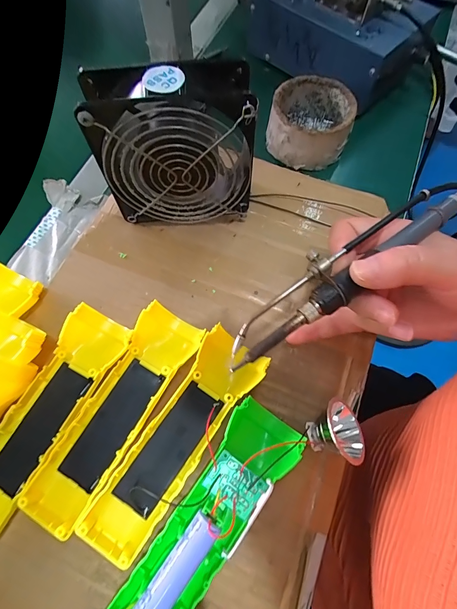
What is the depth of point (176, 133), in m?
0.243
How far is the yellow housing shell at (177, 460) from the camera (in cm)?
22.8
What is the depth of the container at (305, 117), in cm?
34.2
